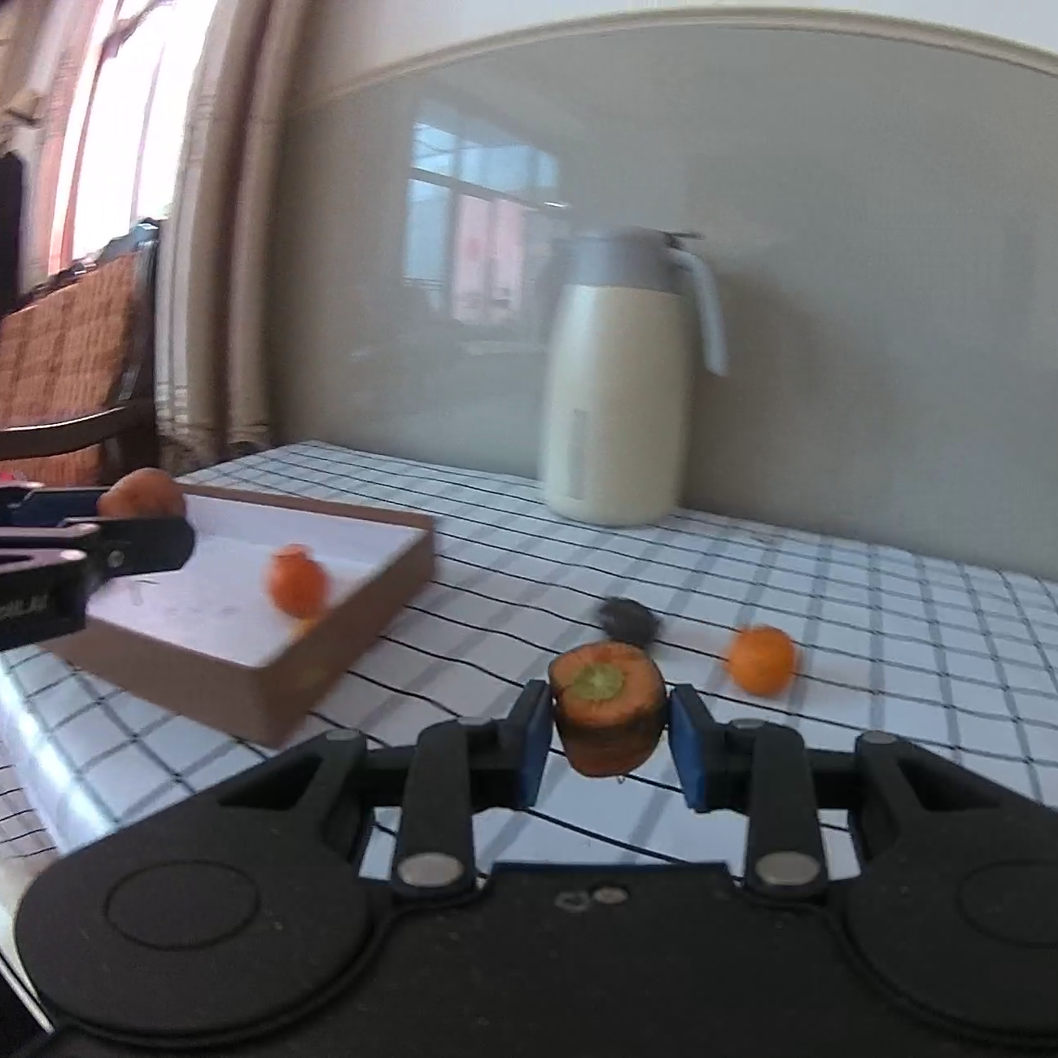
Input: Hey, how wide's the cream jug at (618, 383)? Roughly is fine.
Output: 14 centimetres.
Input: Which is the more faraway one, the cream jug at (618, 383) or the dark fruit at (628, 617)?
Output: The cream jug.
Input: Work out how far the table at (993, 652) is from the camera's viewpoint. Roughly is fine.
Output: 37 centimetres.
